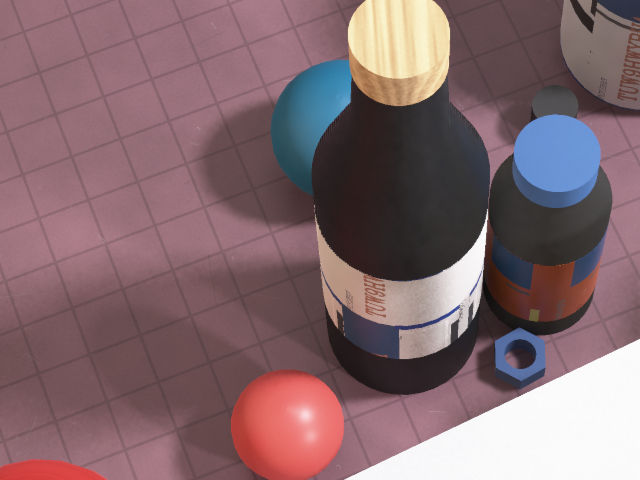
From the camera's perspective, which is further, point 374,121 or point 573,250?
point 573,250

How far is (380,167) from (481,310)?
17.9cm

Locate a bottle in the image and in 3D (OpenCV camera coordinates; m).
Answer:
[546, 227], at (0.080, -0.004, 0.723)

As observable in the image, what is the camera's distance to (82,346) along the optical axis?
0.812 metres

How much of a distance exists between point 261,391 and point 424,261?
10.9 cm

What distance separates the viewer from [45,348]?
0.812 m

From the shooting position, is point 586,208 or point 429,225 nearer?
point 429,225

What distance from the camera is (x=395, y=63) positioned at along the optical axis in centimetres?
59.5

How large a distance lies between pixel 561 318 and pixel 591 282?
0.022m

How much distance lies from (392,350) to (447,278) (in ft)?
0.201

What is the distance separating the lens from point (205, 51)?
2.835 ft

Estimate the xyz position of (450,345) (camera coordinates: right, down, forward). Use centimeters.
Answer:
(4.9, 4.0, 76.5)

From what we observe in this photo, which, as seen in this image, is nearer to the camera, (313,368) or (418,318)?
(418,318)

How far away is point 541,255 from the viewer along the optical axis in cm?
73.4

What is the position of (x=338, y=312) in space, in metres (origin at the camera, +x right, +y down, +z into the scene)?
(0.007, 0.027, 0.750)

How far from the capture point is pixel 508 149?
839mm

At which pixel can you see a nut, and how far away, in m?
(524, 343), 0.798 m

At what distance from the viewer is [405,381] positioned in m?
0.784

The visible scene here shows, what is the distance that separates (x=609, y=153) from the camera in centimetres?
83.7
